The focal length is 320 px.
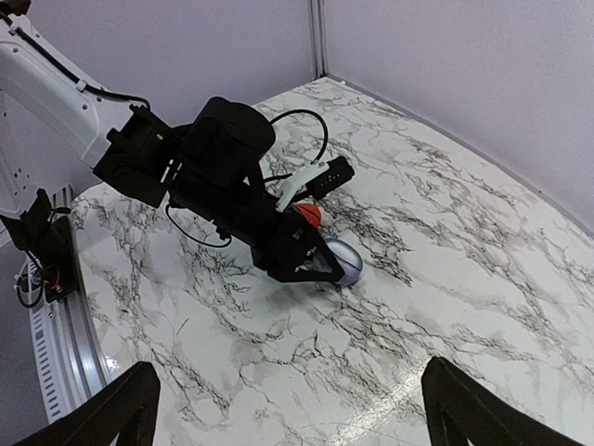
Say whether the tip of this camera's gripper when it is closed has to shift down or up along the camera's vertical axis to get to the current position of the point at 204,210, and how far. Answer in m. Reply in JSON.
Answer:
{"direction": "up", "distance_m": 0.062}

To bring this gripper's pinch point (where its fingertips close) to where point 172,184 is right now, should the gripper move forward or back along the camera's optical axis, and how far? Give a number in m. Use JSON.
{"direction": "forward", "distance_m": 0.207}

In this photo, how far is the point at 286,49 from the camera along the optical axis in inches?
30.09

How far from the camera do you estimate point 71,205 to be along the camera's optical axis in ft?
1.878

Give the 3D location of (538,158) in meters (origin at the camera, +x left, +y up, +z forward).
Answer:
(-0.450, 0.112, 0.449)

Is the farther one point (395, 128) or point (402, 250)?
point (395, 128)

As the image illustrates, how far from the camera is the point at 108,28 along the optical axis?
0.484 metres

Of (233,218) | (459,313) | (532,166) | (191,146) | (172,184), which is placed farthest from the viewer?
(532,166)

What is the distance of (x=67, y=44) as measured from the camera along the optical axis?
451 millimetres

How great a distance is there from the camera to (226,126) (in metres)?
0.256

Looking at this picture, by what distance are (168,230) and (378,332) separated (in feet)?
1.141

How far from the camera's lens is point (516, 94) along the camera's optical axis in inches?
16.93

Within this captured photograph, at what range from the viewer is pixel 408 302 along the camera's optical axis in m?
0.366

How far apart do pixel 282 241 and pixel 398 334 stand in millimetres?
175

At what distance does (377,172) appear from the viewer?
1.725 ft

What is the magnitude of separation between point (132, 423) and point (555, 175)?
648 millimetres

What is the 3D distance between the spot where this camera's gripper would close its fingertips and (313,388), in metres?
0.255

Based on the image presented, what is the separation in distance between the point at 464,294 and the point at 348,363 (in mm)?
175

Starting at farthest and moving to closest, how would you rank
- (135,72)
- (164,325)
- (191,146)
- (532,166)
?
(135,72) > (532,166) > (164,325) > (191,146)

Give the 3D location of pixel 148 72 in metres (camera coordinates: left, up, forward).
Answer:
(0.302, 0.318, 0.595)

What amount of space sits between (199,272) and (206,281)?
0.019 metres

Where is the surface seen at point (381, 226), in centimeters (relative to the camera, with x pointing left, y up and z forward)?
(-13.3, -0.8, 44.9)

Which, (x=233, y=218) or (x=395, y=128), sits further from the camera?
(x=395, y=128)

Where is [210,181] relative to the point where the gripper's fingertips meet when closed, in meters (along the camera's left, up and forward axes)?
(0.076, 0.089, 0.202)

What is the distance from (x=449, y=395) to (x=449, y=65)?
624 millimetres

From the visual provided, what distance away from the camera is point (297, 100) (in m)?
0.722

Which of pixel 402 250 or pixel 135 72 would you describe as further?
pixel 135 72
